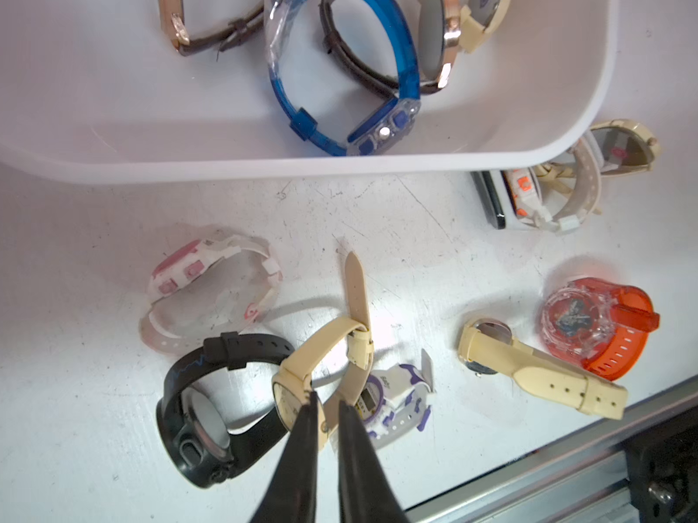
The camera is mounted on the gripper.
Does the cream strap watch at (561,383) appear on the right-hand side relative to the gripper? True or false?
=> True.
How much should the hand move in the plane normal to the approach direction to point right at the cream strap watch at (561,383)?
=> 117 mm right, 30 mm down.
